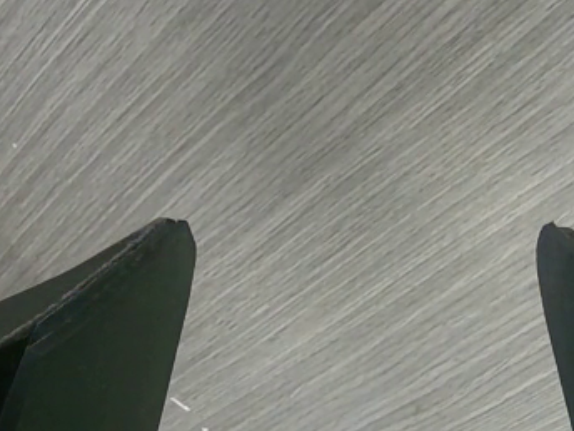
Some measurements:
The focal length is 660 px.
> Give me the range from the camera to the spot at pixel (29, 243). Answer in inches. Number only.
13.3
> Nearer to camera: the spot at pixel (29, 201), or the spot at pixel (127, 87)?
spot at pixel (127, 87)
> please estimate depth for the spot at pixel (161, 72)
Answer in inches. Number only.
10.6
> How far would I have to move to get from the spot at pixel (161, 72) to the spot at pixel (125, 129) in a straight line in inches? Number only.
1.3
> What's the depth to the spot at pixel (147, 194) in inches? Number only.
11.7
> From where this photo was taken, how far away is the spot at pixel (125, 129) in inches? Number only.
11.3
